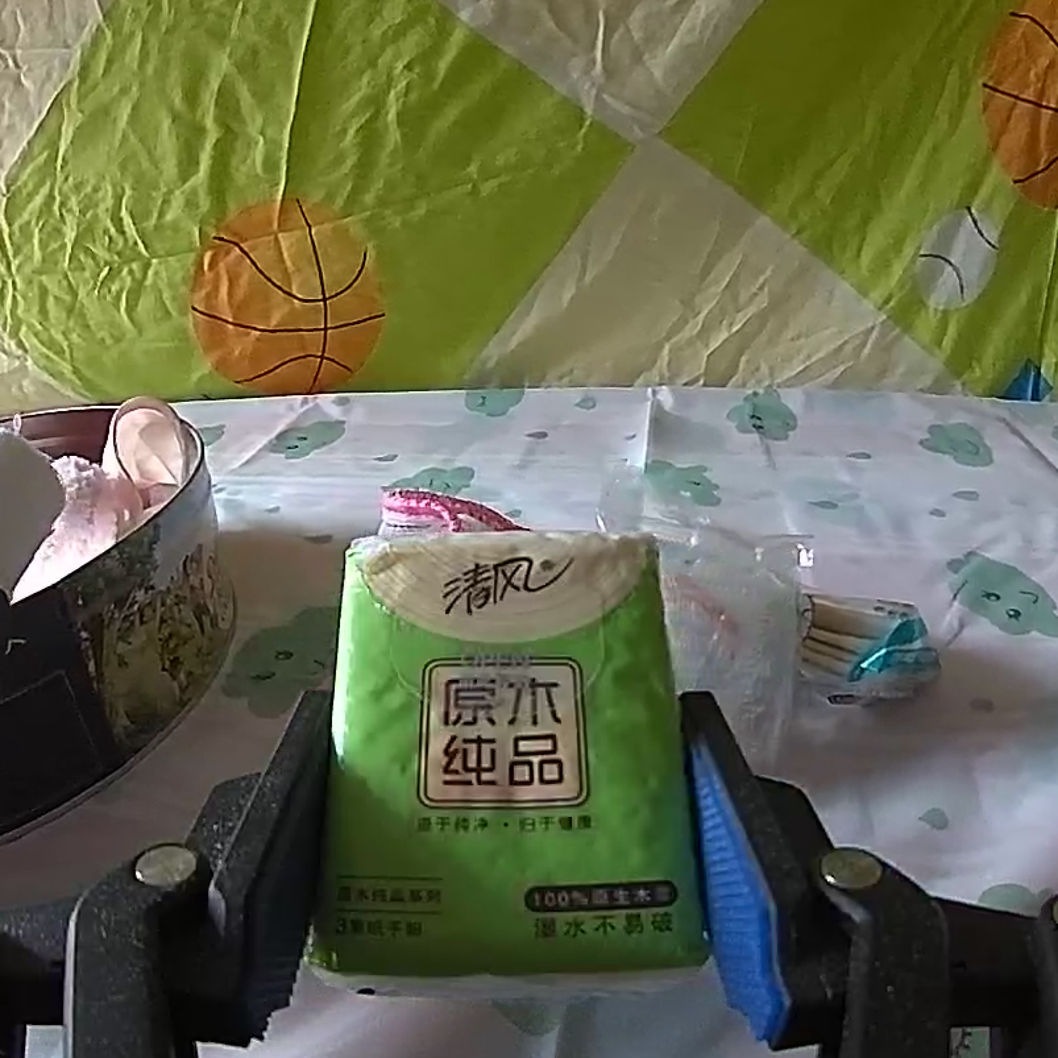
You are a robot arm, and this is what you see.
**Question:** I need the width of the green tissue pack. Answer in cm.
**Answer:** 4.6

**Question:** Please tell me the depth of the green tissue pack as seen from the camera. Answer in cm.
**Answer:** 9.8

